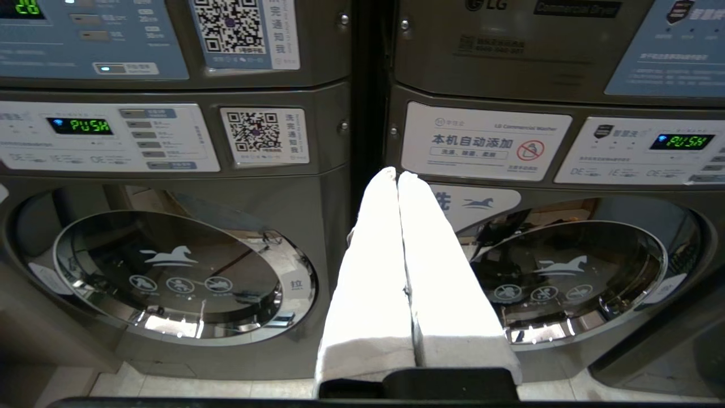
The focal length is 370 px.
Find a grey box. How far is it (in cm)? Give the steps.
Pixel: (81, 18)
Edges: (71, 19), (101, 19)
Size in pixels = 101 − 71 = 30 px
Real size ≈ 2.8 cm
Distance = focal length × real size / size in pixels = 370 × 2.8 / 30 = 34.5 cm
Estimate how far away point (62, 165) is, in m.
0.481
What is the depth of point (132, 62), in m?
0.380
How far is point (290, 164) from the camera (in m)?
0.498
